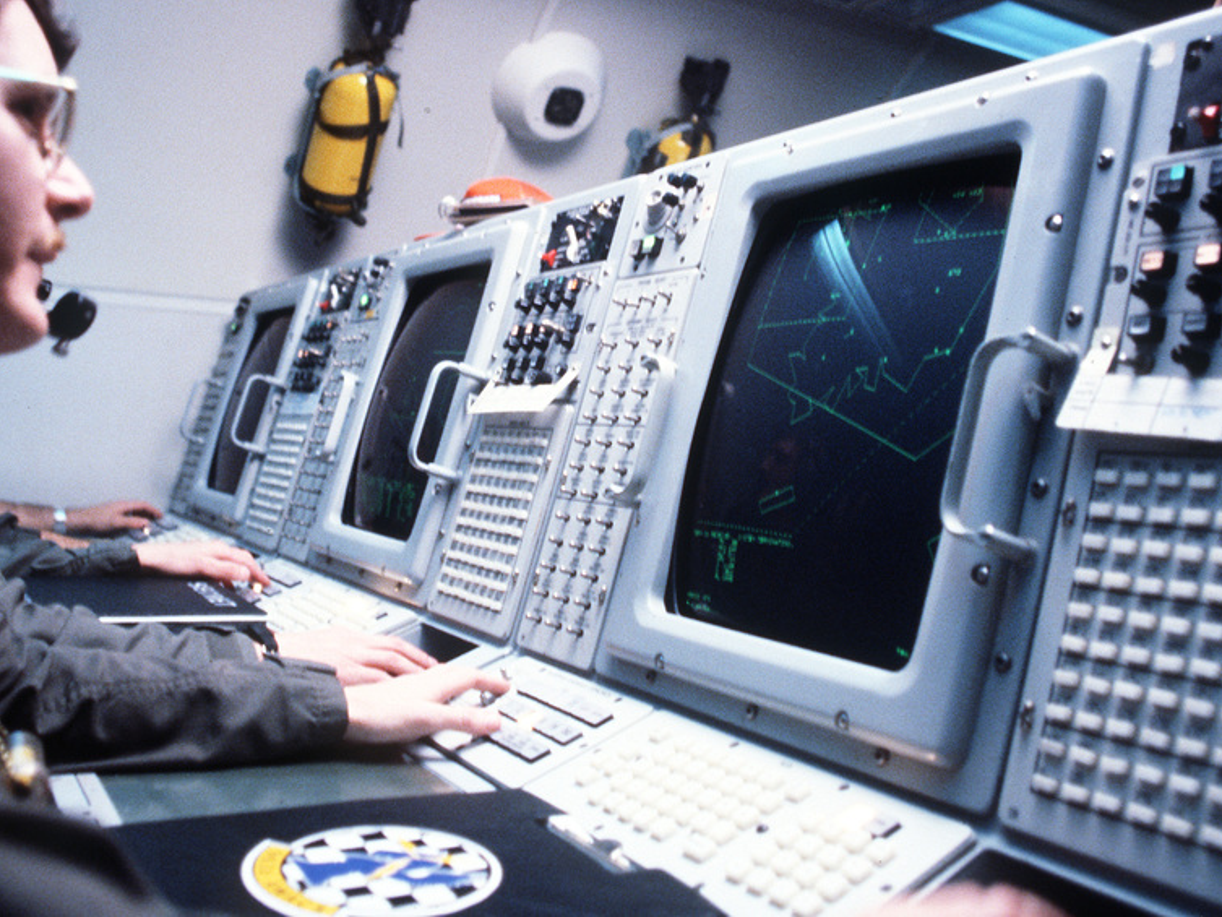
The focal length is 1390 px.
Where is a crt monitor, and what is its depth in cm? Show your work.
Position in the image: (870, 427)
Endpoints: (784, 739), (956, 88)
Size in pixels = sqrt((956 - 784)^2 + (739 - 88)^2) = 673 px
True size ≈ 56.3 cm
Depth = focal length * true size / size in pixels = 1390 * 56.3 / 673 = 116.3 cm
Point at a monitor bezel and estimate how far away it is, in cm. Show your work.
Position in the image: (1005, 424)
Endpoints: (805, 750), (1011, 72)
Size in pixels = sqrt((1011 - 805)^2 + (750 - 72)^2) = 709 px
True size ≈ 54.1 cm
Depth = focal length * true size / size in pixels = 1390 * 54.1 / 709 = 106.1 cm
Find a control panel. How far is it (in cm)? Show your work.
Position in the image: (523, 419)
Endpoints: (463, 625), (602, 189)
Size in pixels = sqrt((602 - 463)^2 + (625 - 189)^2) = 458 px
True size ≈ 52.7 cm
Depth = focal length * true size / size in pixels = 1390 * 52.7 / 458 = 159.9 cm
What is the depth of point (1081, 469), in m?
0.974
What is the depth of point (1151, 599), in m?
0.902
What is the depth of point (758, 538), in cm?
121.8
